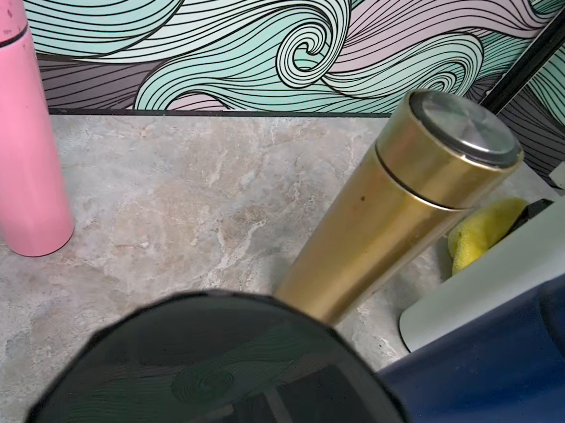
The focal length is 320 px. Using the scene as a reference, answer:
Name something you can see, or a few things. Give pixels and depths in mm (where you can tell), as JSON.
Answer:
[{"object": "wall", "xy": [211, 1], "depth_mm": 430}, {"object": "black thermos", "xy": [211, 400]}]

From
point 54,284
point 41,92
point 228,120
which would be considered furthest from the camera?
point 228,120

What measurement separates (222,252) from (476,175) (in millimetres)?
245

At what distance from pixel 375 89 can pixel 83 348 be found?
2.079 ft

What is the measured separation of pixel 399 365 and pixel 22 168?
0.301 meters

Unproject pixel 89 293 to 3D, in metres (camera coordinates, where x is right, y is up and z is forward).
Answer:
(-0.182, -0.072, 0.273)

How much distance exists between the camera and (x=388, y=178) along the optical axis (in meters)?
0.199

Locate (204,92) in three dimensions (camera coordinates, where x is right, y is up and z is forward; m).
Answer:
(-0.130, 0.181, 0.516)

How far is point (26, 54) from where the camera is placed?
171 mm

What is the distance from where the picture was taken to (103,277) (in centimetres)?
28.7

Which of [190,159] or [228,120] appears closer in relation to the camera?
[190,159]

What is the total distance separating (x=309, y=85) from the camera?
0.597 meters

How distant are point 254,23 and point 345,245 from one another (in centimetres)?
37.7

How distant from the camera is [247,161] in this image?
0.465 metres

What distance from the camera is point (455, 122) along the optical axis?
187mm

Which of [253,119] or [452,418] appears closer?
[452,418]

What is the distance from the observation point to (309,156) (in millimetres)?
520

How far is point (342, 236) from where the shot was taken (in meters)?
0.238
